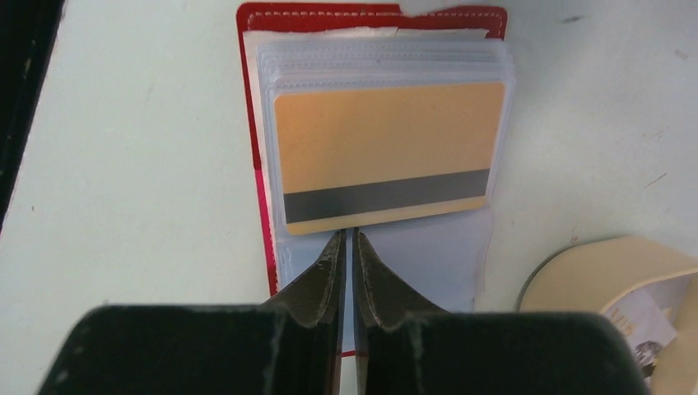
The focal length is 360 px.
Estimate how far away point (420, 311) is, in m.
0.071
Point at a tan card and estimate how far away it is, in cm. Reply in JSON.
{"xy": [386, 148], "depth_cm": 12.9}
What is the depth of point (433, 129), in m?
0.130
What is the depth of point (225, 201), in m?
0.141
